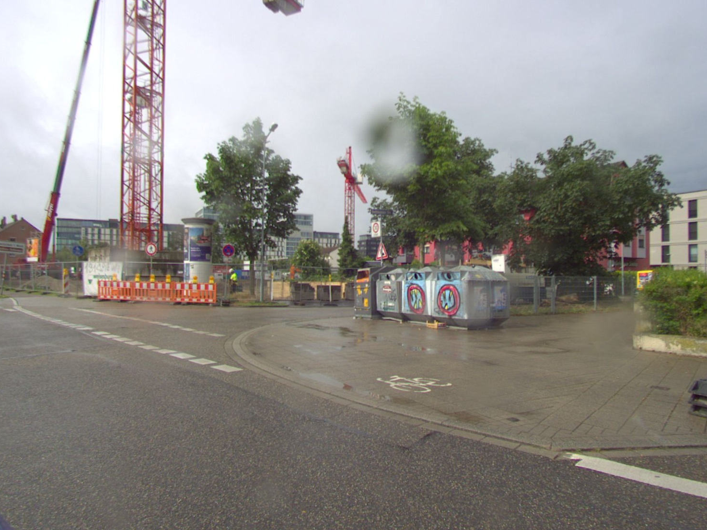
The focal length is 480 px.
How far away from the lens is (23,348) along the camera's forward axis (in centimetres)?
887

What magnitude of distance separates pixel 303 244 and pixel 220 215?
41.7 meters

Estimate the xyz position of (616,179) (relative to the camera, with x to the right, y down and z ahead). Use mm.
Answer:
(10687, -3400, 19517)

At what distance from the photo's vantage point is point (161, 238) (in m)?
31.7

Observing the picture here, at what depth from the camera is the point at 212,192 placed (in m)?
23.7

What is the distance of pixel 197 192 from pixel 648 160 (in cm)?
2018

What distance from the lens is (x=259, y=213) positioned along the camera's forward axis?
23.6 metres

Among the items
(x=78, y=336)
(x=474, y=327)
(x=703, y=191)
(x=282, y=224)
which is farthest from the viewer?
(x=703, y=191)

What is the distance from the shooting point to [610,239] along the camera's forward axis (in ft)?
75.1

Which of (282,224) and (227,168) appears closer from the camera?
(227,168)

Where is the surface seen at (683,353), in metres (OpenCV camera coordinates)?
(5.67, 1.48, 8.25)

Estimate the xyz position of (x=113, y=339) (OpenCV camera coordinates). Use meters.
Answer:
(-5.09, 1.53, 10.12)

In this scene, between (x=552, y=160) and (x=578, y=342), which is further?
(x=552, y=160)

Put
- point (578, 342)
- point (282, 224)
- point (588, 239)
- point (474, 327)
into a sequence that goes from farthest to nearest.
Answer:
point (282, 224)
point (588, 239)
point (474, 327)
point (578, 342)

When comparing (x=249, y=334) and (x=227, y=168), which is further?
(x=227, y=168)

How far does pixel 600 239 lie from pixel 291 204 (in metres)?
15.5

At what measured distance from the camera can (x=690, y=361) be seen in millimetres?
8018

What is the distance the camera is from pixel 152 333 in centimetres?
1140

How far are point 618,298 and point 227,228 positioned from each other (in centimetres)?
1918

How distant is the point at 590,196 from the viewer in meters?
20.4

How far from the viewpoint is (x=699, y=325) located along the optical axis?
27.2 ft

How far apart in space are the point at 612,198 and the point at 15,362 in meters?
20.6

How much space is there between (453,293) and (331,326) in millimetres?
3730
